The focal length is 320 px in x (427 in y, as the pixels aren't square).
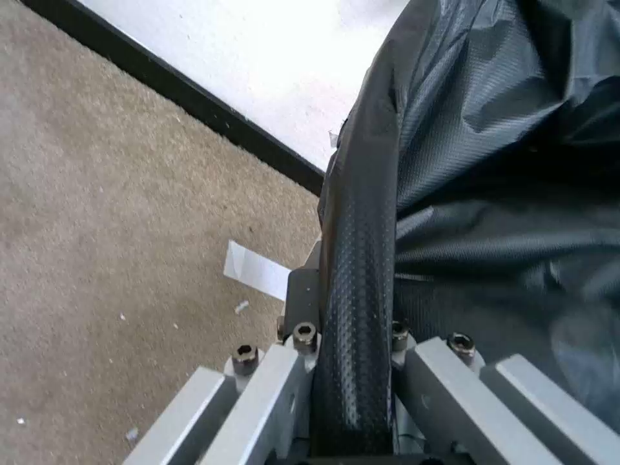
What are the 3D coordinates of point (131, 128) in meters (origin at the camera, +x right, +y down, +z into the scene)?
(-0.294, -0.133, 0.512)

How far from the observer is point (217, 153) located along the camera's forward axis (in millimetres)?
590

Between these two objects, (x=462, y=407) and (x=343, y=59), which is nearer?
(x=462, y=407)

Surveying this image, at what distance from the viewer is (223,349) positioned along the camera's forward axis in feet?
1.595

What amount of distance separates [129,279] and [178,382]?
13.0 cm

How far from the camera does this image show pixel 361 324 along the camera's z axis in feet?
0.321

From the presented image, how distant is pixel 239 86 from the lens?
545 mm

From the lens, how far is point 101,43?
50.5cm

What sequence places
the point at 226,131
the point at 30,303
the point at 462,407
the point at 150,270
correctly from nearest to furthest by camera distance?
1. the point at 462,407
2. the point at 30,303
3. the point at 150,270
4. the point at 226,131

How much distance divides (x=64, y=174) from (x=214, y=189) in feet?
0.710

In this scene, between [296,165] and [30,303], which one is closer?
[30,303]

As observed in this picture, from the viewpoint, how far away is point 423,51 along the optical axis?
14.3 cm

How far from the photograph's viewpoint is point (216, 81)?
541 millimetres

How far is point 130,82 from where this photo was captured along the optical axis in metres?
0.534

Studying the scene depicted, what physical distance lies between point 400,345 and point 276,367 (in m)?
0.044

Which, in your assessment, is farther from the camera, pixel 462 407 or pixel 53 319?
pixel 53 319

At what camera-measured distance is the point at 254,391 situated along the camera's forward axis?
81 millimetres

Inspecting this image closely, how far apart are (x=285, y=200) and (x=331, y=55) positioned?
238 mm

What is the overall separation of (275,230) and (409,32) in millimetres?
485

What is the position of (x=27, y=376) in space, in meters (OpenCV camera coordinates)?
(-0.325, 0.120, 0.356)

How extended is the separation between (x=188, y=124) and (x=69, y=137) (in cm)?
18.1

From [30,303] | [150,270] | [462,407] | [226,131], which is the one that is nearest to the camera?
[462,407]

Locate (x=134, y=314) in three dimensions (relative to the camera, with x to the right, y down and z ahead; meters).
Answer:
(-0.244, 0.082, 0.434)
